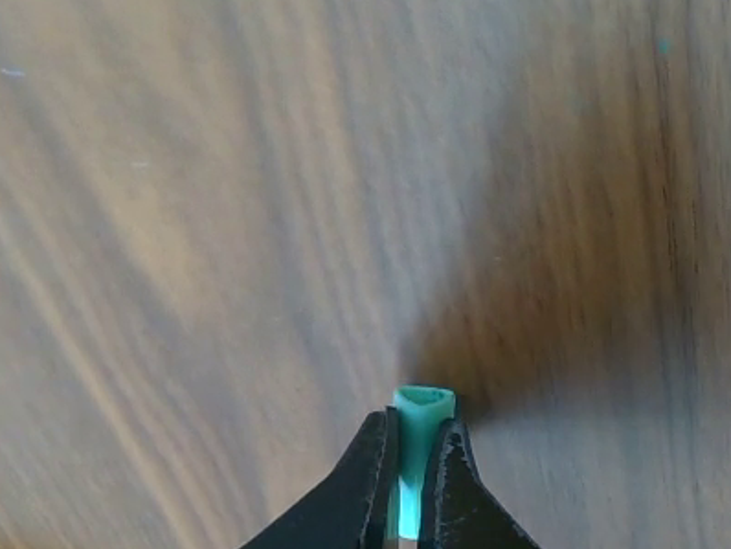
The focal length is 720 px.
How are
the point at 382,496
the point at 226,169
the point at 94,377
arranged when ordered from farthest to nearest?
1. the point at 94,377
2. the point at 226,169
3. the point at 382,496

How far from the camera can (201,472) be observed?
0.661 ft

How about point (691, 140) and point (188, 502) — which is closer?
point (691, 140)

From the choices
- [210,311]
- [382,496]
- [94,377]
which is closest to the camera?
[382,496]

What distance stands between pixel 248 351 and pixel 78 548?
133mm

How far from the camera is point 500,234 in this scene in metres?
0.13

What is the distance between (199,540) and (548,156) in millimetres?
164

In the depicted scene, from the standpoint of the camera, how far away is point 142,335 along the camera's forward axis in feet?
0.60

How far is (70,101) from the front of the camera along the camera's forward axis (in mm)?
155

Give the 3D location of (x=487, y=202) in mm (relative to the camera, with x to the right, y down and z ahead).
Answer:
(22, -13, 125)

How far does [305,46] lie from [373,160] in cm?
2.2

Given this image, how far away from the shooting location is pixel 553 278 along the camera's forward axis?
127mm

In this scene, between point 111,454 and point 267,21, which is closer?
point 267,21

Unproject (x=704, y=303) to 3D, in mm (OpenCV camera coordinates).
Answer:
(58, 5, 116)

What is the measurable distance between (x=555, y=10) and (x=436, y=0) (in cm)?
1.9

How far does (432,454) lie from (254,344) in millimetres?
66

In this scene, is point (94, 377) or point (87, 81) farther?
point (94, 377)

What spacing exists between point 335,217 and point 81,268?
0.07 m

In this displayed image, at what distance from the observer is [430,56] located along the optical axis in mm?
118

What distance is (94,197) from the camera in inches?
6.53

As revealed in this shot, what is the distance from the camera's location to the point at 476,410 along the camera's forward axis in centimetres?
14.9

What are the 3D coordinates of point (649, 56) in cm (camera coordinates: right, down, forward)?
(4.2, -3.2, 10.3)

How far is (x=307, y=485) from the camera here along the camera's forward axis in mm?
184
